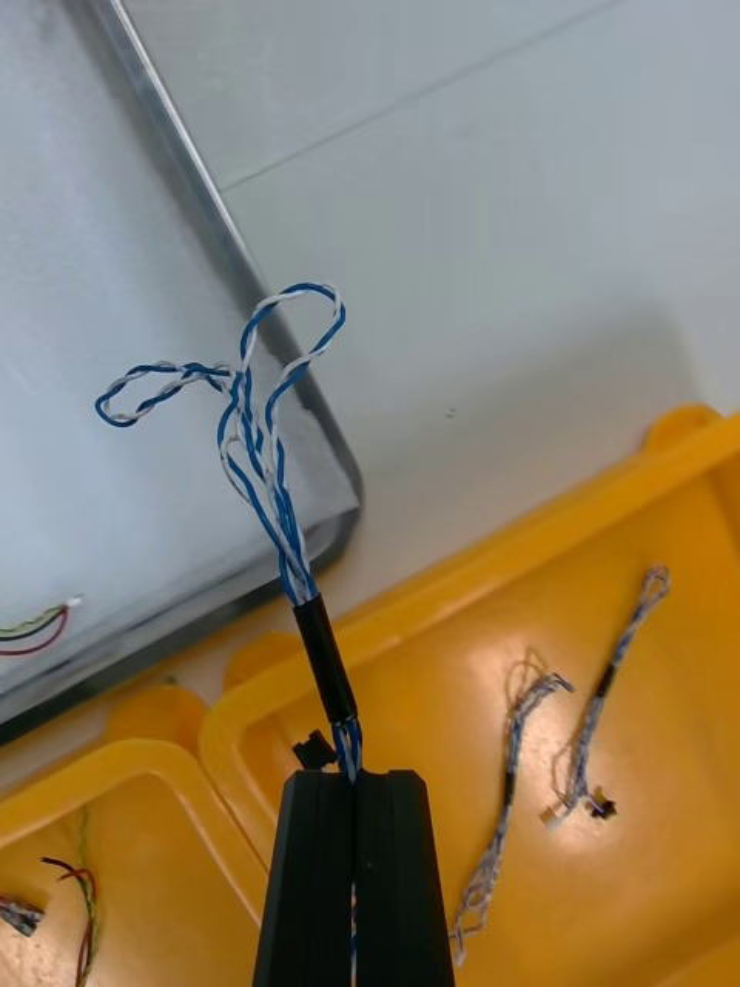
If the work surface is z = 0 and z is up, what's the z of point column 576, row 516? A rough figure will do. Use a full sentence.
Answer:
Measured up from the work surface, point column 576, row 516 is at 7 cm.
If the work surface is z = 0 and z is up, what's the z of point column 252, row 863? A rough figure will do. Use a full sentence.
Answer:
Relative to the work surface, the height of point column 252, row 863 is 6 cm.
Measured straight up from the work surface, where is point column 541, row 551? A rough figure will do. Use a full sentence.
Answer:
Point column 541, row 551 is 7 cm above the work surface.
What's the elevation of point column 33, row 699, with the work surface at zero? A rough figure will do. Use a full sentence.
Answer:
Measured up from the work surface, point column 33, row 699 is at 2 cm.
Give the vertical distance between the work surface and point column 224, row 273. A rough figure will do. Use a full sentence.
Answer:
Measured up from the work surface, point column 224, row 273 is at 0 cm.
